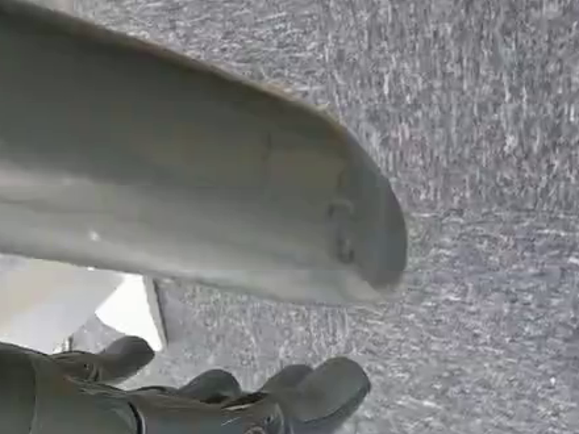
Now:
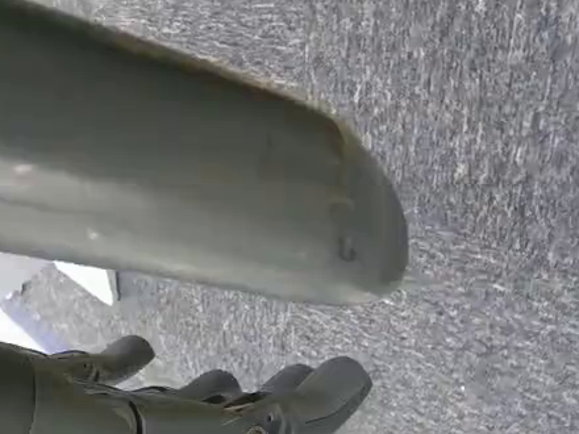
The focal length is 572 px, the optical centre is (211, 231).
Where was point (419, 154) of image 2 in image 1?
[462, 134]
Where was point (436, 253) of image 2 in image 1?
[498, 236]
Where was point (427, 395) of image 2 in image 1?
[513, 394]
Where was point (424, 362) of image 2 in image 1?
[504, 358]
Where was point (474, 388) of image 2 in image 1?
[566, 378]
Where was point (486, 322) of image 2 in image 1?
[567, 302]
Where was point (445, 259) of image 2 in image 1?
[509, 241]
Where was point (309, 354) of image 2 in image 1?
[376, 368]
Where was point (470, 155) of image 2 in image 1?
[518, 124]
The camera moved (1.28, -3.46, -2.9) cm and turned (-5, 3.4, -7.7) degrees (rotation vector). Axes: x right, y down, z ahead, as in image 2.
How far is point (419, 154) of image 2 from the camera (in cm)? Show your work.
Same point in image 1: (462, 134)
Lens distortion: small
Corrected for the turn = (462, 134) rotated by (5, -3.4, 7.7) degrees = (440, 117)
Parallax in y = 117 - 154 = -37 px
Pixels from centre = 117 - 231 = -114 px
Depth = (focal length * move down - pixels from centre * move ahead) / parallax = (572 * (-3.46) - (-114) * (-2.9)) / (-37) = (-1979.12 - 330.6) / (-37) = -2309.72 / (-37) = 62.4 cm
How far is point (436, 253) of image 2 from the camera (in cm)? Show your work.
Same point in image 1: (498, 236)
Lens distortion: small
Corrected for the turn = (498, 236) rotated by (5, -3.4, 7.7) degrees = (457, 222)
Parallax in y = 222 - 253 = -31 px
Pixels from centre = 222 - 231 = -9 px
Depth = (focal length * move down - pixels from centre * move ahead) / parallax = (572 * (-3.46) - (-9) * (-2.9)) / (-31) = (-1979.12 - 26.1) / (-31) = -2005.22 / (-31) = 64.7 cm
